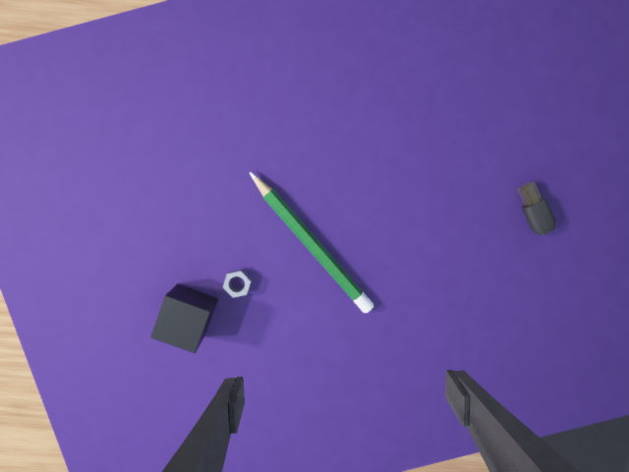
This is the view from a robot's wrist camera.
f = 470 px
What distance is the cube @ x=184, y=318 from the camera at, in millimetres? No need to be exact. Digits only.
346
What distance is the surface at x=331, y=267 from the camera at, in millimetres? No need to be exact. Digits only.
368
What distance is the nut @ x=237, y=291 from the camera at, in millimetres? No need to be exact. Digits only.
372
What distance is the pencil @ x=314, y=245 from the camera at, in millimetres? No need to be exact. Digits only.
365
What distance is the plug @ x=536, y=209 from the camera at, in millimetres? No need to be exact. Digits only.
363
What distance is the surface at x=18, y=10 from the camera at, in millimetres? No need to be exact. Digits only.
344
